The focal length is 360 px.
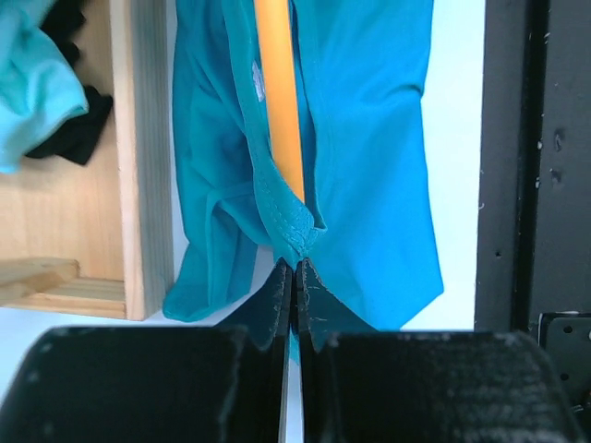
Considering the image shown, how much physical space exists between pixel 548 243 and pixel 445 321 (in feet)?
0.331

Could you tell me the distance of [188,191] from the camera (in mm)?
279

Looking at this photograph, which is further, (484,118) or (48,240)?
(48,240)

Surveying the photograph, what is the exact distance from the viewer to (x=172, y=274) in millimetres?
332

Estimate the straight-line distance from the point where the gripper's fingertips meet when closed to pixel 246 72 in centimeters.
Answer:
9.2

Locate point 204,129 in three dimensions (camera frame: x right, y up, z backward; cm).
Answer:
(-6.9, 7.0, -26.6)

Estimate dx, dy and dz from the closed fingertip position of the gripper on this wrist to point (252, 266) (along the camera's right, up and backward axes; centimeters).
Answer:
(-3.8, -1.9, -16.7)

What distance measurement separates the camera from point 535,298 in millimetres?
288

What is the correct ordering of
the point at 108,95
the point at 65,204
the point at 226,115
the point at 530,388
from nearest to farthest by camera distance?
the point at 530,388
the point at 226,115
the point at 108,95
the point at 65,204

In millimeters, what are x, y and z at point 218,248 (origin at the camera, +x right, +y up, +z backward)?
(-60, -18, -271)

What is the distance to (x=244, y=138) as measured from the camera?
273 millimetres

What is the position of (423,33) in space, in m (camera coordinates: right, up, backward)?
(0.091, 0.139, -0.261)

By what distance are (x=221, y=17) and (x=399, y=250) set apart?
20.9cm

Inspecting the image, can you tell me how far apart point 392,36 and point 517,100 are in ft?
0.359

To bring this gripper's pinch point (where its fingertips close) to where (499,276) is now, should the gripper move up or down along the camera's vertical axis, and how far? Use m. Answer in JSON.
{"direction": "down", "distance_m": 0.026}

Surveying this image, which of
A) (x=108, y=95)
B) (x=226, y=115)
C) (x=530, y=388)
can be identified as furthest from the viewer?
(x=108, y=95)

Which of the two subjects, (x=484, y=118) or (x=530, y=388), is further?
(x=484, y=118)

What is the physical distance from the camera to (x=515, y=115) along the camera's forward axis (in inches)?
10.91

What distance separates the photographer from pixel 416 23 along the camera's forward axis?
0.260 m

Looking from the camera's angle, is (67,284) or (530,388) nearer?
(530,388)

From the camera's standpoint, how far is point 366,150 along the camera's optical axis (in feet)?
0.873

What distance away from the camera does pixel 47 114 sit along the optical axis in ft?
0.869

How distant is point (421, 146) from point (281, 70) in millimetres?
179

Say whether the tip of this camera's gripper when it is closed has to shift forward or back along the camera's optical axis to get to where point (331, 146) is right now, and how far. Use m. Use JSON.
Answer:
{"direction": "forward", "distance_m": 0.108}

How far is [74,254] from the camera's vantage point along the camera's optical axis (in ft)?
1.132

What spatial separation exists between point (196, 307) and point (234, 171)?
121 millimetres

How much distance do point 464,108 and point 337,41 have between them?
0.110m
